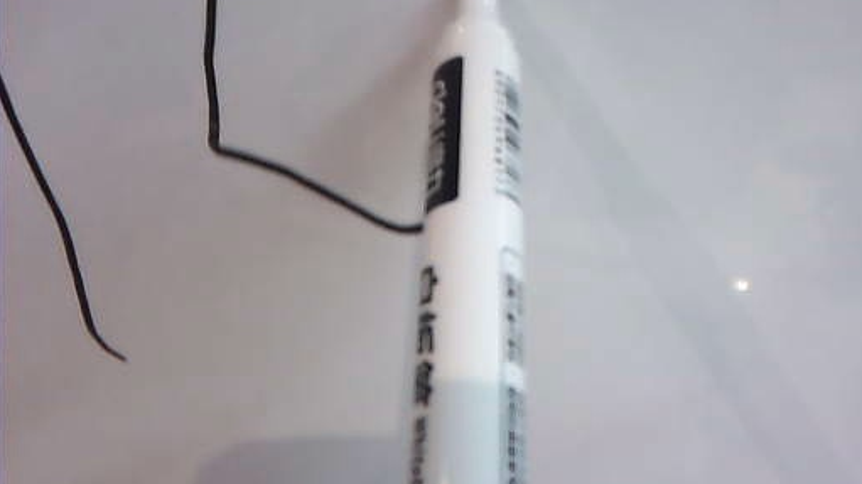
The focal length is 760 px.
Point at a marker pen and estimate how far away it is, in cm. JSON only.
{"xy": [471, 324], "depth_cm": 9.6}
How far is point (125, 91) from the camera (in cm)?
17.5
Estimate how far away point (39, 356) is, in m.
0.226
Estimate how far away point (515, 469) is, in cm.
9.3
